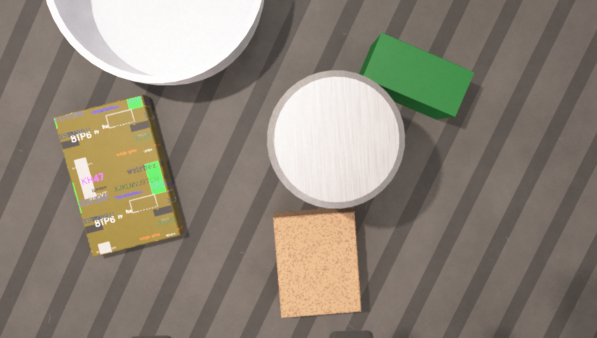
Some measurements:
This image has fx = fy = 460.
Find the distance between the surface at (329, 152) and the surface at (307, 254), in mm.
113

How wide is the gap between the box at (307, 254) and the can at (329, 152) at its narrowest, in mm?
15

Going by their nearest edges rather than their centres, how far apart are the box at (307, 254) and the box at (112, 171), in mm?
69

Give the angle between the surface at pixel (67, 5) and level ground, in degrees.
85

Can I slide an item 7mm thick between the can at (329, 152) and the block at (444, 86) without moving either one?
Yes.

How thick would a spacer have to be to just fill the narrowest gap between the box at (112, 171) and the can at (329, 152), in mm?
82

